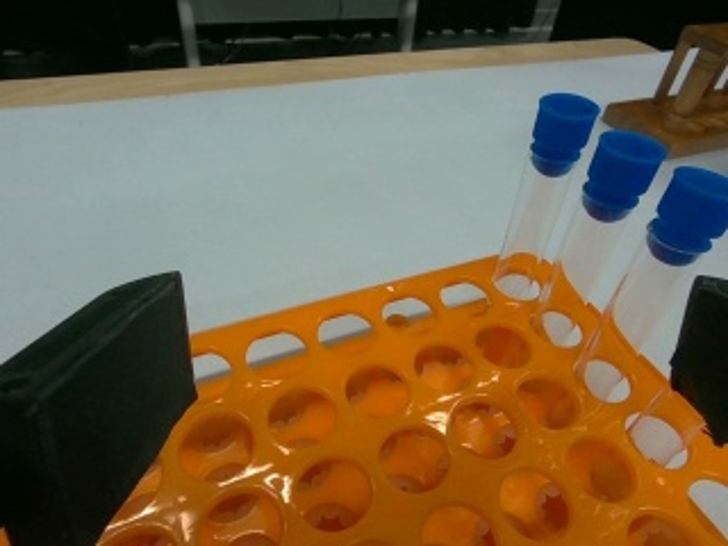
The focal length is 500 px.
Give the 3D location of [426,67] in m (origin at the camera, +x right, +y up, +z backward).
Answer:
(0.065, 0.213, -0.509)

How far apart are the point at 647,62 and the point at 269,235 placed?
0.493 metres

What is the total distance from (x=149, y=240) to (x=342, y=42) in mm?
2159

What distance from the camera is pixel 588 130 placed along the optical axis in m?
0.133

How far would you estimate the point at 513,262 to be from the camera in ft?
0.562

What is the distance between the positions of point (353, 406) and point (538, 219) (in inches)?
3.23

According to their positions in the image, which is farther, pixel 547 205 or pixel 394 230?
pixel 394 230

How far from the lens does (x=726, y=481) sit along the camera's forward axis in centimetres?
12.5

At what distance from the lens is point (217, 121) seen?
351mm

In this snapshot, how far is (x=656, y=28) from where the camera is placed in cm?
114.8

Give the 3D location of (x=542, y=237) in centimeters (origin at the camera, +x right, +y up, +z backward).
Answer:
(6.0, 1.2, -16.3)

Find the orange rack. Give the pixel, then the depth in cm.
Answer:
(381, 419), 13.6 cm

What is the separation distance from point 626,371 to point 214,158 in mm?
264

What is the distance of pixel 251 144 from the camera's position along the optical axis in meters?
0.333

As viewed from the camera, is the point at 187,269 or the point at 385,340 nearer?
the point at 385,340

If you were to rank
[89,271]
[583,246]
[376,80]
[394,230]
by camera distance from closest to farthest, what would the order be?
[583,246] → [89,271] → [394,230] → [376,80]

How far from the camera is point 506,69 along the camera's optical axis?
470 millimetres

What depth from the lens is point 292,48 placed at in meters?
2.076
